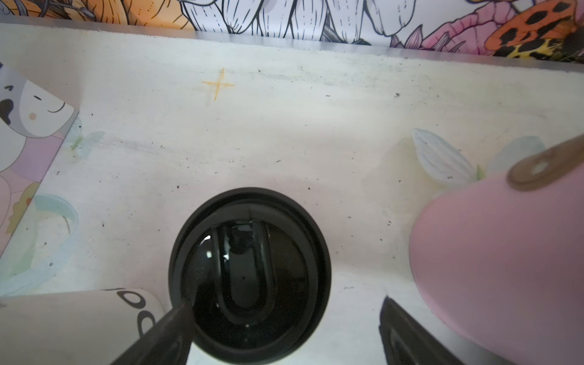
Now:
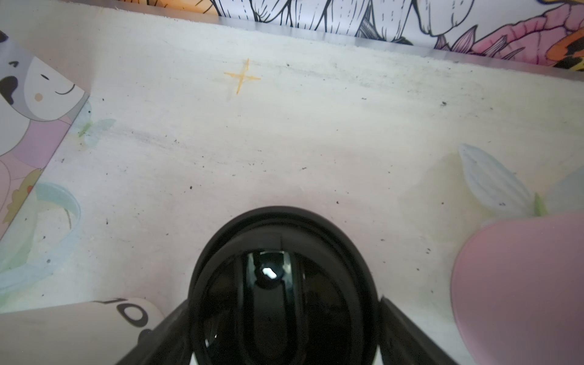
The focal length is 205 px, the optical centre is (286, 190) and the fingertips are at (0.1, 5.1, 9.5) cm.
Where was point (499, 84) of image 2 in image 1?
[444, 74]
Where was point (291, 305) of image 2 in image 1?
[260, 264]
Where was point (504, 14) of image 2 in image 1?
[442, 13]
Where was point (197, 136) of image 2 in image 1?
[181, 140]
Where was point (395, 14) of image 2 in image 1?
[351, 19]
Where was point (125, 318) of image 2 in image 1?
[124, 300]
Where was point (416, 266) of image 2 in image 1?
[379, 237]
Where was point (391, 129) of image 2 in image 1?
[353, 120]
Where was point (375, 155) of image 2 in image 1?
[340, 145]
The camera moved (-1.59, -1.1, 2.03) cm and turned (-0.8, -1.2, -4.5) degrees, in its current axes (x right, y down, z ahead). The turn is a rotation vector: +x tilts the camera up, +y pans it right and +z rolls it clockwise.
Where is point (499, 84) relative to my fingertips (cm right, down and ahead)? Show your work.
In image 1: (444, 74)
Lens distortion: small
Corrected for the turn = (444, 74) rotated by (0.8, 1.2, 4.5) degrees = (461, 81)
Parallax in x = 461 − 499 = -38 px
Pixels from centre = 461 − 286 = 175 px
Depth = (focal length × move right − pixels from centre × move ahead) / parallax = (205 × (-1.59) − 175 × 2.03) / (-38) = (-325.95 − 355.25) / (-38) = -681.2 / (-38) = 17.9 cm
Right of the camera ≈ 18.7 cm
Down from the camera ≈ -8.7 cm
From the fingertips = (right, down, depth) − fingertips = (18.7, -8.7, 17.9) − (0.1, 5.1, 9.5) = (18.6, -13.8, 8.4) cm
Between the fingers? no
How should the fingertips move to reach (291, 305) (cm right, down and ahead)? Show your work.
In image 1: (260, 264)
Lens distortion: small
Corrected for the turn = (260, 264) rotated by (0.8, 1.2, 4.5) degrees = (259, 259)
Parallax in y = 259 − 305 = -46 px
Pixels from centre = 259 − 190 = 69 px
Depth = (focal length × move down − pixels from centre × move ahead) / parallax = (205 × (-1.1) − 69 × 2.03) / (-46) = (-225.5 − 140.07) / (-46) = -365.57 / (-46) = 7.9 cm
Right of the camera ≈ 0.2 cm
Down from the camera ≈ 4.2 cm
From the fingertips = (right, down, depth) − fingertips = (0.2, 4.2, 7.9) − (0.1, 5.1, 9.5) = (0.1, -0.9, -1.6) cm
Between the fingers? maybe
